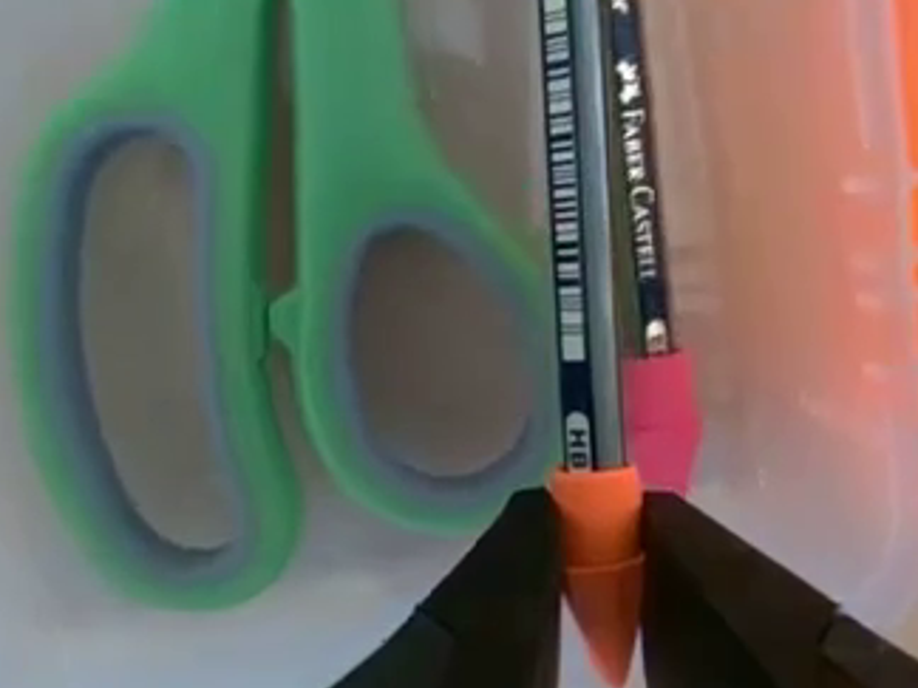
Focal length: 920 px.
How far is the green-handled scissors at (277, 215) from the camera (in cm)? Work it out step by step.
Actual span ≈ 6.1 cm
Endpoints: (11, 298), (444, 164)
Apparent span = √((444 - 11)² + (298 - 164)²) = 453 px
Distance from the camera = focal length · actual span / apparent span = 920 · 6.1 / 453 = 12.4 cm
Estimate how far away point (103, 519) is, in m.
0.128
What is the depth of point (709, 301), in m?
0.131
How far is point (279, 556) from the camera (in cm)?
13.1
